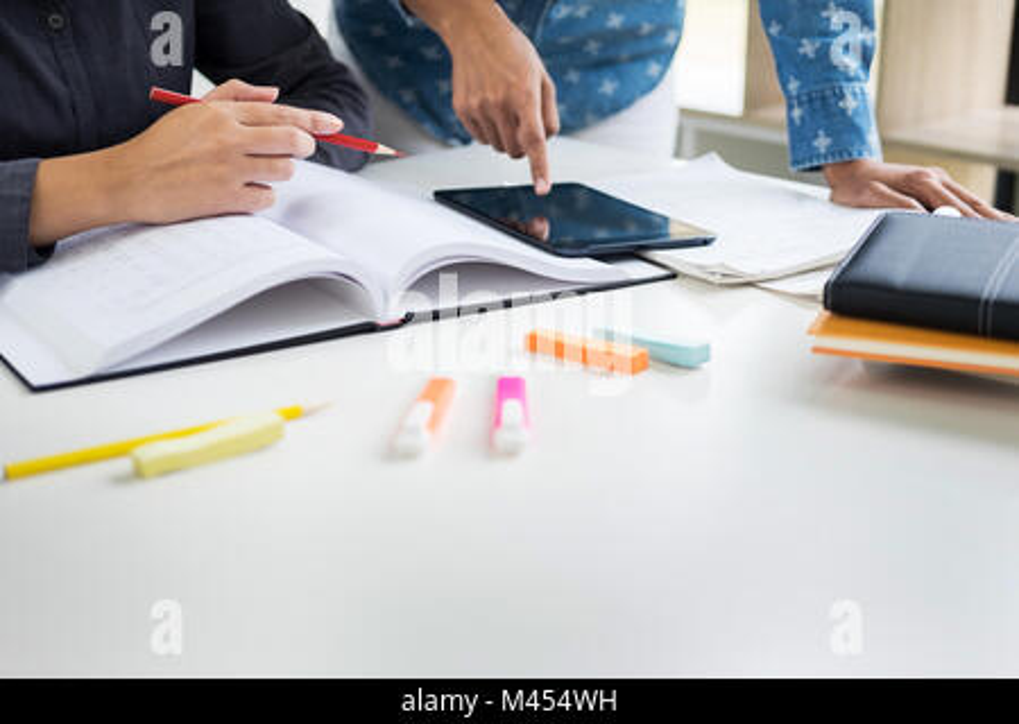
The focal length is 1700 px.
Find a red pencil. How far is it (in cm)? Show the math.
Position in the image: (324, 139)
Opposite edges: (150, 91), (404, 154)
Size in pixels = √((404 − 150)² + (154 − 91)²) = 262 px
True size ≈ 19.1 cm
Depth = focal length × true size / size in pixels = 1700 × 19.1 / 262 = 123.9 cm
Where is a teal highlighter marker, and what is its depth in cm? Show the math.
Position in the image: (664, 349)
Opposite edges: (596, 333), (709, 358)
Size in pixels = √((709 − 596)² + (358 − 333)²) = 116 px
True size ≈ 7.1 cm
Depth = focal length × true size / size in pixels = 1700 × 7.1 / 116 = 104.1 cm
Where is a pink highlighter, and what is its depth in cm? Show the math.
Position in the image: (510, 417)
Opposite edges: (508, 453), (512, 378)
Size in pixels = √((512 − 508)² + (453 − 378)²) = 75 px
True size ≈ 4.2 cm
Depth = focal length × true size / size in pixels = 1700 × 4.2 / 75 = 95.2 cm
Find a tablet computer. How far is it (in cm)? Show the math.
Position in the image: (574, 220)
Opposite edges: (435, 197), (712, 240)
Size in pixels = √((712 − 435)² + (240 − 197)²) = 280 px
True size ≈ 21.0 cm
Depth = focal length × true size / size in pixels = 1700 × 21.0 / 280 = 127.5 cm
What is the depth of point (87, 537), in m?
0.87
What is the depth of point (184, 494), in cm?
90.6
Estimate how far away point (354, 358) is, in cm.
106.2
